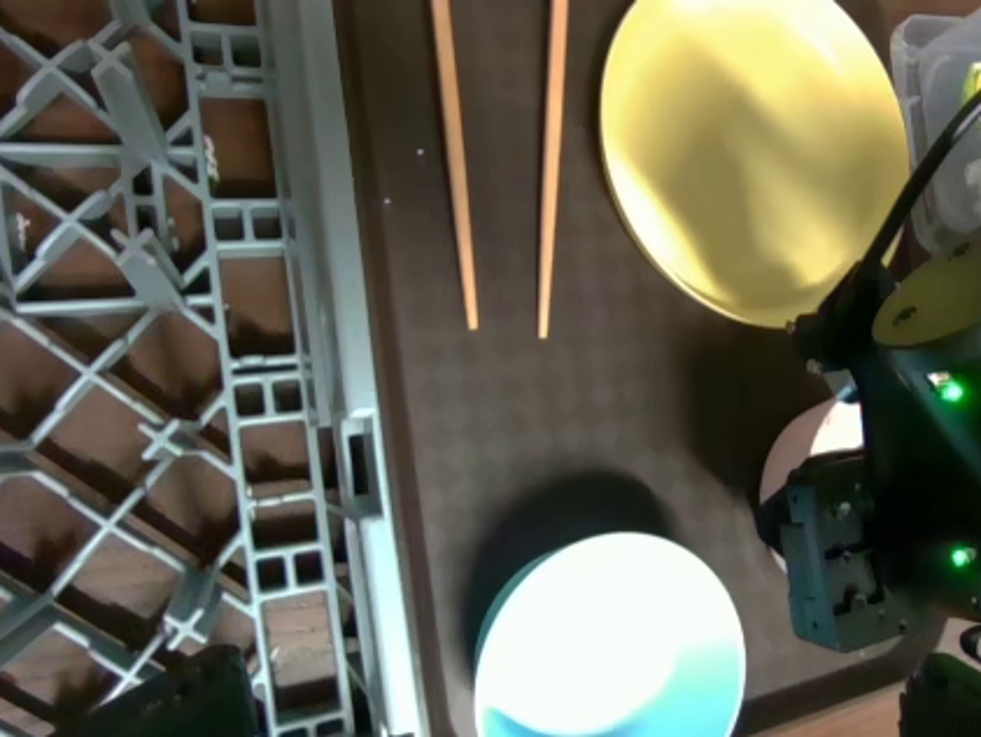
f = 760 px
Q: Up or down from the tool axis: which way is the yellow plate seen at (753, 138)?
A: up
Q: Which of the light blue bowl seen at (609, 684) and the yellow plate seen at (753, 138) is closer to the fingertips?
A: the light blue bowl
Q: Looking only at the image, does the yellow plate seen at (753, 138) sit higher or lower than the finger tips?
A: higher
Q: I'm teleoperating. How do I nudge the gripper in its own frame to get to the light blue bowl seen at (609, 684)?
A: 0.5 inches to the right, 7.6 inches down, 7.5 inches forward
